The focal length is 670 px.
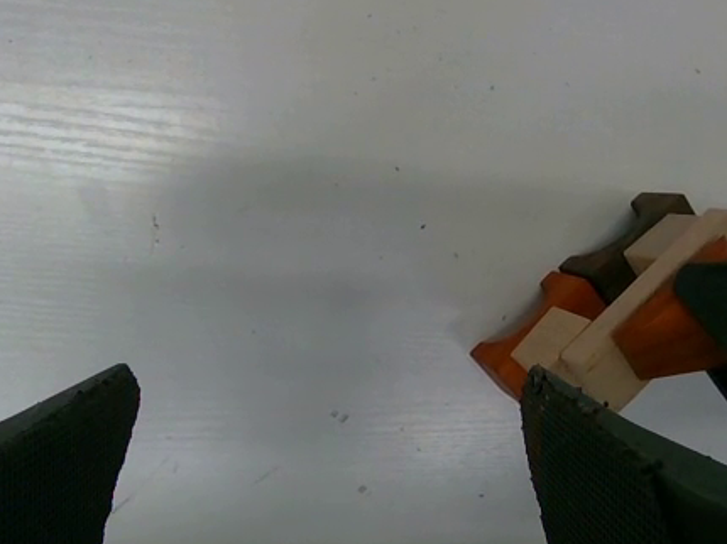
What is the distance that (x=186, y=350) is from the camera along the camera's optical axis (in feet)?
0.948

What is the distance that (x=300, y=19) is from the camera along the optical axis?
0.283 m

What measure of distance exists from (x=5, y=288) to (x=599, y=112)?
279 mm

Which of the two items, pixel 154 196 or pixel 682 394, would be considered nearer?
pixel 154 196

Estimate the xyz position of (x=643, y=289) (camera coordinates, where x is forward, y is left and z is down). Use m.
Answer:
(0.263, -0.110, 0.007)

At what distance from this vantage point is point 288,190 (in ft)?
0.955

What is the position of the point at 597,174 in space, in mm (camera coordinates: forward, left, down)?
(329, -115, -47)

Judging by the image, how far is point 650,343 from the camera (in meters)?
0.251

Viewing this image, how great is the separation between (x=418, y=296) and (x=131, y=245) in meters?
0.131

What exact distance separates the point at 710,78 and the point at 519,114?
10.7 cm

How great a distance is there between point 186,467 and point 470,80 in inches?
8.58

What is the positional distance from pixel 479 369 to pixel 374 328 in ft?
0.193

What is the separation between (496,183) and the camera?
0.316 m

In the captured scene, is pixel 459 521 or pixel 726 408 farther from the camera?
pixel 726 408

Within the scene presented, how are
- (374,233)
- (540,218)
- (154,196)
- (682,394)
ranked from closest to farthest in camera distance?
(154,196) < (374,233) < (540,218) < (682,394)

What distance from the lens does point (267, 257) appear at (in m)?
0.293

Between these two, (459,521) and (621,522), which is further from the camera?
(459,521)

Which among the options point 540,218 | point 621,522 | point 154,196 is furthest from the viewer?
point 540,218

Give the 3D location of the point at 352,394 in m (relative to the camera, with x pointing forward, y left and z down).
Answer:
(0.312, 0.005, 0.058)

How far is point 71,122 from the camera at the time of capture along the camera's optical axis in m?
0.265

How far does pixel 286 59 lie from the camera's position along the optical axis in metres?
0.284

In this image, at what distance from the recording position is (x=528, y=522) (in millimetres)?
347

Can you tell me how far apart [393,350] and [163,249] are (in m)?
0.114
